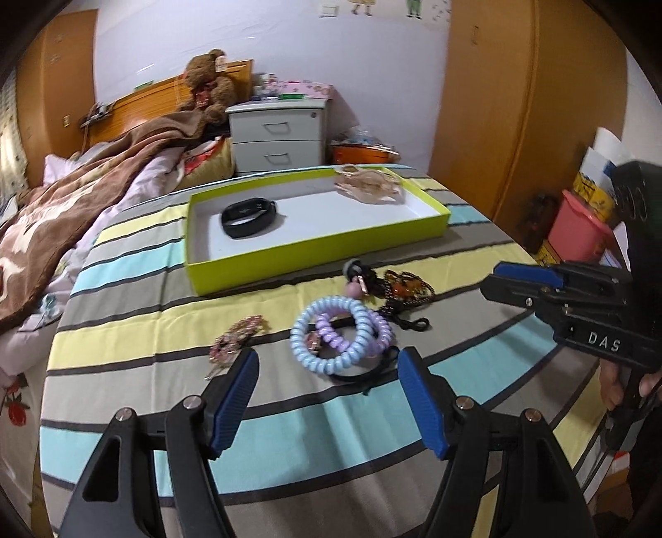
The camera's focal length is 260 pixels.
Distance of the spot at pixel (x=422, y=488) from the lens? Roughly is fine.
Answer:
Around 10 cm
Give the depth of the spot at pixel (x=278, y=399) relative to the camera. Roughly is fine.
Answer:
Around 14 cm
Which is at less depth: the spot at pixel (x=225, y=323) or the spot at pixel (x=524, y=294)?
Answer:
The spot at pixel (x=524, y=294)
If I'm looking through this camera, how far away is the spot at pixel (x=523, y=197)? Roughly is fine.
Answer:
Around 62 cm
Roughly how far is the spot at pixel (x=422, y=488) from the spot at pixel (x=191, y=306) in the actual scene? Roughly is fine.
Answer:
Around 21 cm
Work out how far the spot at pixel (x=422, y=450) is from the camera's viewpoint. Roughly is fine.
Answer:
Around 12 cm
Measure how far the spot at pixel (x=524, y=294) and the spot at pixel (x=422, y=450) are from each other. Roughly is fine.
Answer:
Around 11 cm
